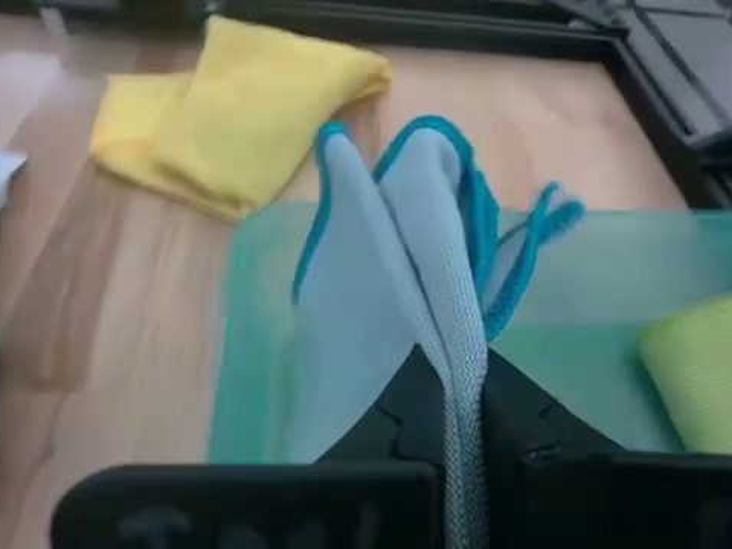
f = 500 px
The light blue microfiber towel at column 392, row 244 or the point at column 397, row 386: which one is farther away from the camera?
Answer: the light blue microfiber towel at column 392, row 244
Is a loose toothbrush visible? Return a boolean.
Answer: false
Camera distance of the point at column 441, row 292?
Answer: Approximately 9.9 centimetres.
